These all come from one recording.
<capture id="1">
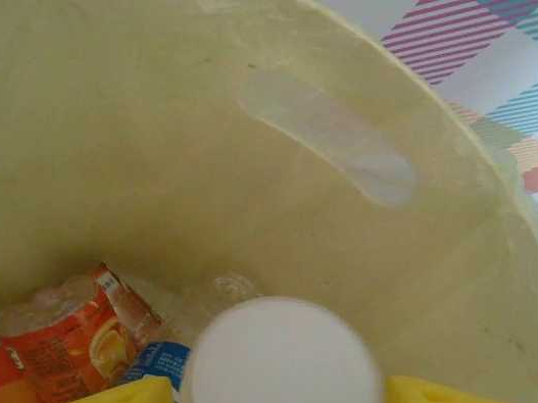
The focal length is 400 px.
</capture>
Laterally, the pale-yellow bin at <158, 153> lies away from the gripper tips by 5.4cm left.
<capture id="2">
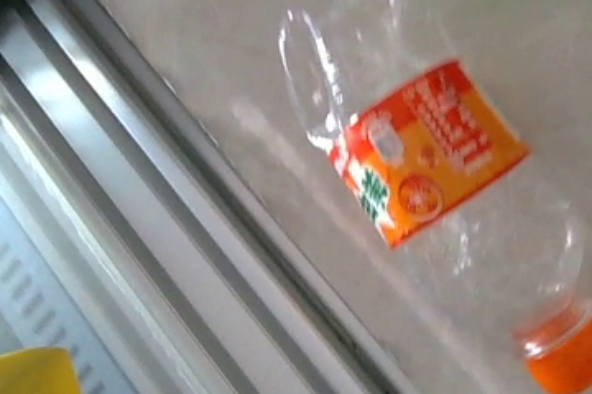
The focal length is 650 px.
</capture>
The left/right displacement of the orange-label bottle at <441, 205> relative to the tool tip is 2.3cm right.
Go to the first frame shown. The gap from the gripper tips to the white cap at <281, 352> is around 1.9cm.
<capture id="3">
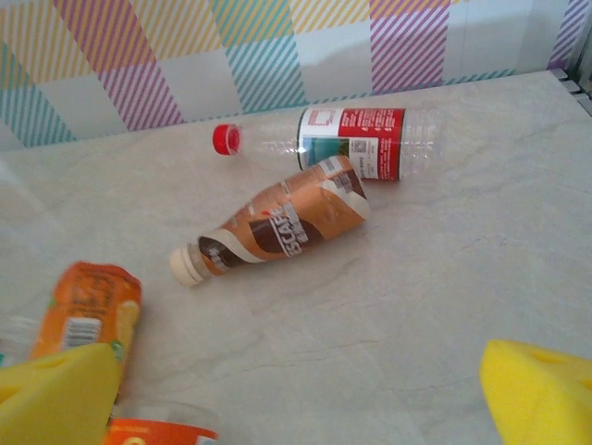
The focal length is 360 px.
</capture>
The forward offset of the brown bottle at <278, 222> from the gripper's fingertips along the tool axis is 17.3cm.
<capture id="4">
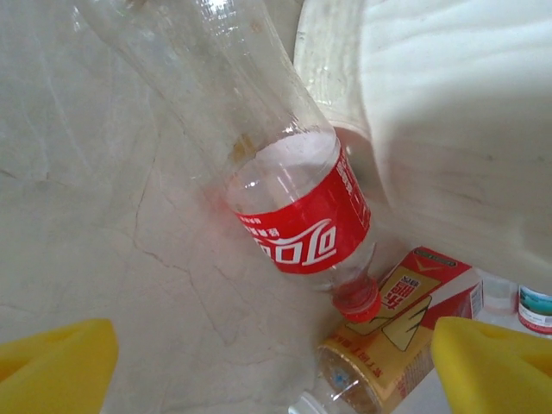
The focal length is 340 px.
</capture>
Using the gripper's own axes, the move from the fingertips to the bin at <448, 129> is 6.8cm right, 4.3cm up and 6.1cm forward.
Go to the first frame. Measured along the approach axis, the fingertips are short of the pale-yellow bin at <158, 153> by 11.8cm.
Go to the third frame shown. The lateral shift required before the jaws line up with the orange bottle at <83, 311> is 14.0cm left.
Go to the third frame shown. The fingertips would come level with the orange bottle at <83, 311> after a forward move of 12.0cm.
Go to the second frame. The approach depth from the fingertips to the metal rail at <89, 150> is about 20.8cm.
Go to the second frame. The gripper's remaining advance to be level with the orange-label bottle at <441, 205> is 10.0cm.
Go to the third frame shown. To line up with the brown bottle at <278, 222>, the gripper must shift left.
